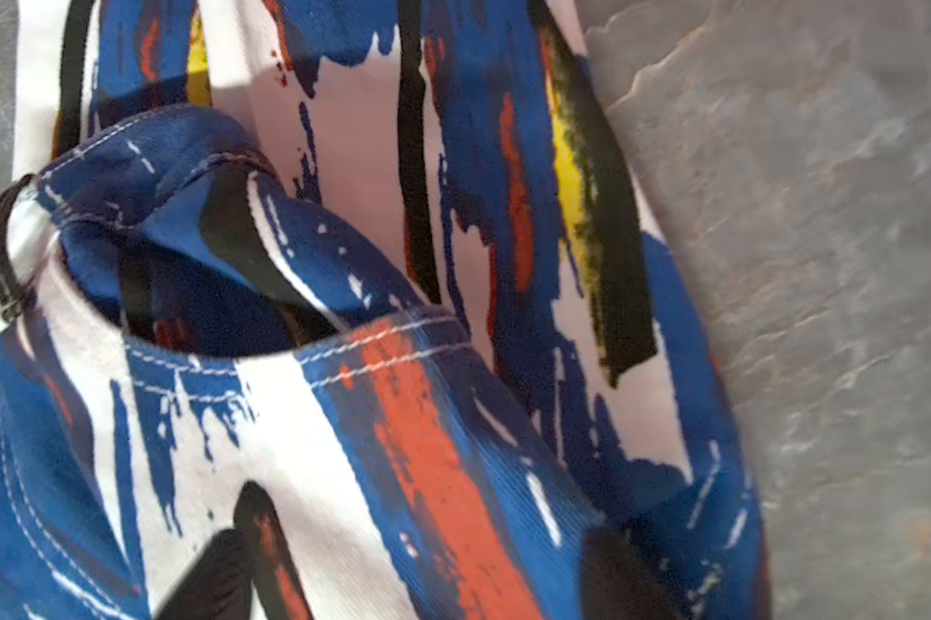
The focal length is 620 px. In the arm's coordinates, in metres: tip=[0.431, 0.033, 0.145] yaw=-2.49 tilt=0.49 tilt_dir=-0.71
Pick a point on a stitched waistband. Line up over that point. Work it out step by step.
Stitched waistband: at (380, 350)
Where the gripper would land: (438, 456)
Error right in the picture ≈ -0.014 m
Error up in the picture ≈ 0.022 m
Picture right, in the arm's axes = (cos(yaw), sin(yaw)) = (cos(-2.49), sin(-2.49)) = (-0.795, -0.606)
Picture up, in the arm's axes = (-sin(yaw), cos(yaw)) = (0.606, -0.795)
Move = error right × picture right + error up × picture up = -0.014 × (-0.795, -0.606) + 0.022 × (0.606, -0.795) = (0.024, -0.009) m
New position = tip + move = (0.431, 0.033) + (0.024, -0.009) = (0.455, 0.024) m
Distance to move = √(0.024² + (-0.009)²) = 0.026 m
Lined up before moving (within 0.02 m)? 0.026 ≥ 0.02, so no
